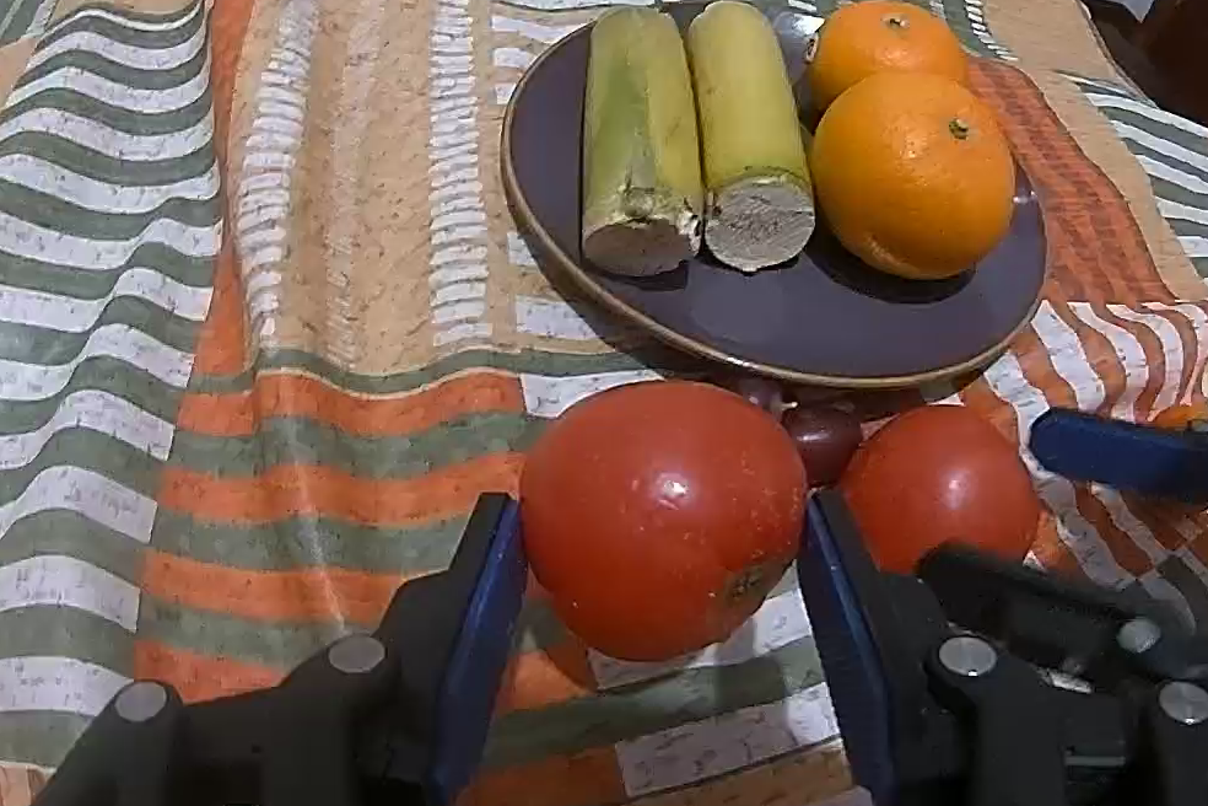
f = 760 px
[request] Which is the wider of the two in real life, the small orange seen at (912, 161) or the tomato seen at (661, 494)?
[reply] small orange
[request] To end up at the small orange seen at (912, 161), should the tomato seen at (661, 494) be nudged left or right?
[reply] right
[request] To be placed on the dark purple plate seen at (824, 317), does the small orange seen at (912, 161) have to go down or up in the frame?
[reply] down
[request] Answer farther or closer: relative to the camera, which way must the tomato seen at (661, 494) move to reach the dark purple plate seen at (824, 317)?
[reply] farther
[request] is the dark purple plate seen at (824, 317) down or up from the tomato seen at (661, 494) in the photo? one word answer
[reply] up
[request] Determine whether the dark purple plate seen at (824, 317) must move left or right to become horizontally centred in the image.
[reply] left
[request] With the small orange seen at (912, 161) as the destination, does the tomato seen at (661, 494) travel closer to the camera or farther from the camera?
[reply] farther
